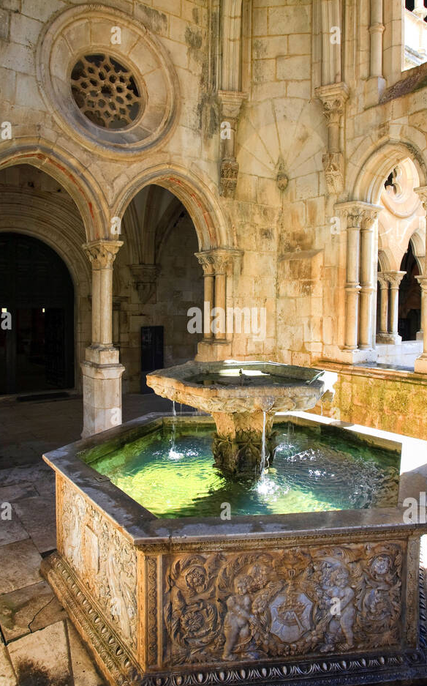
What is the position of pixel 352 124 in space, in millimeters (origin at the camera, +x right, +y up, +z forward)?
(1689, 2633, 6164)

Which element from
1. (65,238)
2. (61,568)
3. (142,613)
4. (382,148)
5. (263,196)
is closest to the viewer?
(142,613)

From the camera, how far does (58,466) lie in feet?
9.55

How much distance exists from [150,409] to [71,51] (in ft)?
17.8

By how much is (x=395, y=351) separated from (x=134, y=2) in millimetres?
7337

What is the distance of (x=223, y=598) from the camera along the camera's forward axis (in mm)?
2186

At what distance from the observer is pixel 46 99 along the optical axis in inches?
205

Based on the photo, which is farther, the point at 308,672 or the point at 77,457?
the point at 77,457

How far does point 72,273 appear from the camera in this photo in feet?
31.3

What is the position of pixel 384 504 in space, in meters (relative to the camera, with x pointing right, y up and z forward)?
(0.95, -0.90, 2.76)

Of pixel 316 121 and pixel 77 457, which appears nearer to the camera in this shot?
pixel 77 457

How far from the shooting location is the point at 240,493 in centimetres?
304

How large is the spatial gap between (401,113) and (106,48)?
333 centimetres

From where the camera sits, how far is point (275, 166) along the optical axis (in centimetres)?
698

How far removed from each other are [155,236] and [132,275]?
923mm

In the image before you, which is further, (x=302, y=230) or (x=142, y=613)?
(x=302, y=230)

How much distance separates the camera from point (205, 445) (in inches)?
158

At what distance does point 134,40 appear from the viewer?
593 centimetres

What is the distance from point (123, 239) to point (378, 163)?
594 centimetres

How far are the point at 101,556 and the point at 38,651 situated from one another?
1.81 ft

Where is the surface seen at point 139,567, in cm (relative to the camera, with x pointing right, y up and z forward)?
(-31, -95, 214)

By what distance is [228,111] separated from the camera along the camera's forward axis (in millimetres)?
6560

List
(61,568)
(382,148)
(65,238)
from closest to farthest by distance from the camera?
(61,568) → (382,148) → (65,238)
